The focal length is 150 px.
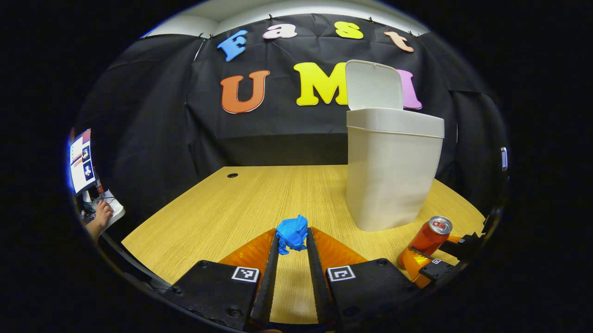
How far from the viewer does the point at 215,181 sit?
0.562m

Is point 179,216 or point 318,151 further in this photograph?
point 318,151

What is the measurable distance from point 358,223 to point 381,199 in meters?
0.083

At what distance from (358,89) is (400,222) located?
1.273 ft

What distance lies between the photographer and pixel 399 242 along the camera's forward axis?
0.213 metres

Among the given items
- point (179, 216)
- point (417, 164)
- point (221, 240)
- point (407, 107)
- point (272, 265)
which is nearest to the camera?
point (272, 265)

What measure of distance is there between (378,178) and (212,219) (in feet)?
1.275

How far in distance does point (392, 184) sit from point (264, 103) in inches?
27.20

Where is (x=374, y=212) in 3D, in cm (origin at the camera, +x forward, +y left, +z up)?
(25.0, -15.6, -9.3)

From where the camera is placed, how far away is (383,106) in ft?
1.043

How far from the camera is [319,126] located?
67.1 centimetres

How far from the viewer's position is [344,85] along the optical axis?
22.99 inches

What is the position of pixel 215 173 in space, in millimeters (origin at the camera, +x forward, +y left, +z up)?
(653, 382, -17)

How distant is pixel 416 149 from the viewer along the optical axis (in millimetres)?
186

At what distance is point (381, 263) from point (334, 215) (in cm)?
28.3

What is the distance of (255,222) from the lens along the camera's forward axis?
324 millimetres

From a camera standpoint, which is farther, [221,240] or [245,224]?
[245,224]

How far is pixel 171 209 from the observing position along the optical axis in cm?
33.9

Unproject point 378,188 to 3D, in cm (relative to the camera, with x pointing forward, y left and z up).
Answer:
(23.2, -15.0, -3.5)

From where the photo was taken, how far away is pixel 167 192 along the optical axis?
58.6 cm

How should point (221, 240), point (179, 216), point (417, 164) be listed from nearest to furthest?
point (417, 164), point (221, 240), point (179, 216)
